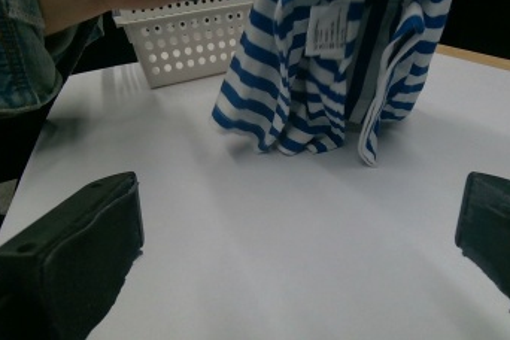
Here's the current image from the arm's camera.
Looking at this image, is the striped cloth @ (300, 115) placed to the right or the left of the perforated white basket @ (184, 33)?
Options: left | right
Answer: right
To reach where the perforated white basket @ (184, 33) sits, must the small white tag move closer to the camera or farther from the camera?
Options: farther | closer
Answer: farther
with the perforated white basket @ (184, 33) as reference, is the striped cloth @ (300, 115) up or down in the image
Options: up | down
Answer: down
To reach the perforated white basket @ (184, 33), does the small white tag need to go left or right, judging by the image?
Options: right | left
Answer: left
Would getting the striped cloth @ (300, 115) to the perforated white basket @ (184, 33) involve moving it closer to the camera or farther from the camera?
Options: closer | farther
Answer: farther
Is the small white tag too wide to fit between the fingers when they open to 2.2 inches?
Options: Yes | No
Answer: No
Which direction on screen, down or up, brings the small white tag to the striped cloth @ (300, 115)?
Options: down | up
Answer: down
